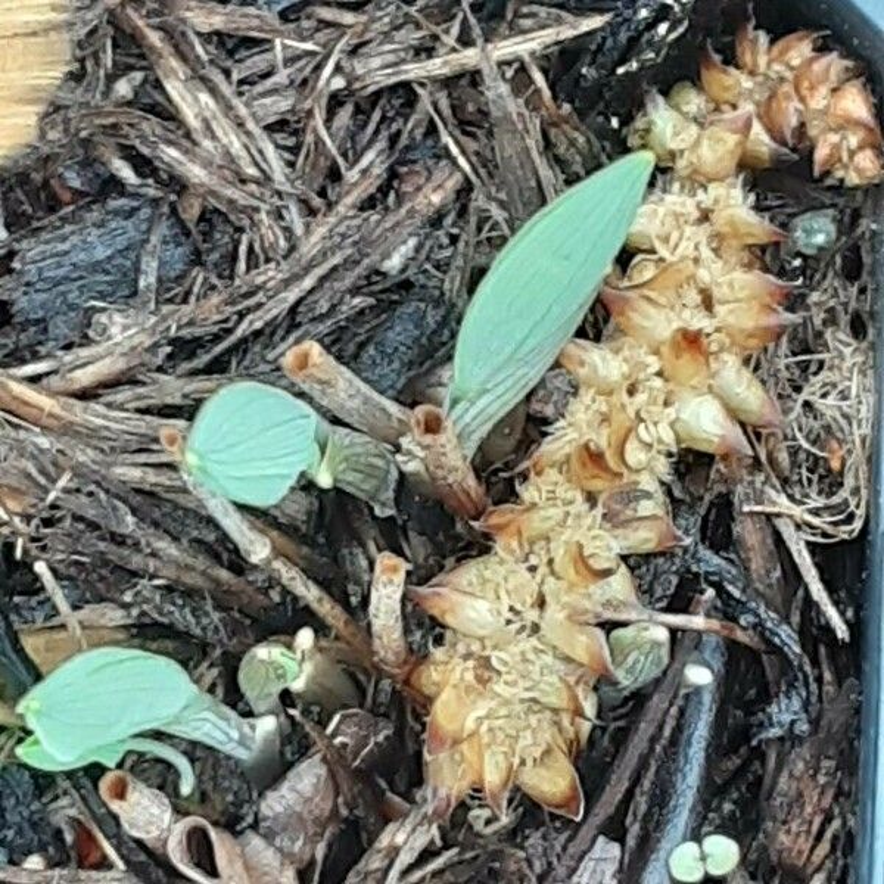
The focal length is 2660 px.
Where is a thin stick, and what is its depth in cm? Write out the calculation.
Location: (475, 56)
Opposite edges: (351, 86), (607, 18)
Span in the image = √((607 - 351)² + (86 - 18)²) = 265 px
Physical span ≈ 2.5 cm
Distance = focal length · physical span / span in the image = 2660 · 2.5 / 265 = 25.1 cm
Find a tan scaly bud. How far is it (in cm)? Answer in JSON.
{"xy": [460, 609], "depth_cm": 22.6}
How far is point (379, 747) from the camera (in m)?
0.23
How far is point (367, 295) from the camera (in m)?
0.25
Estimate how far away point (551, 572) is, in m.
0.23
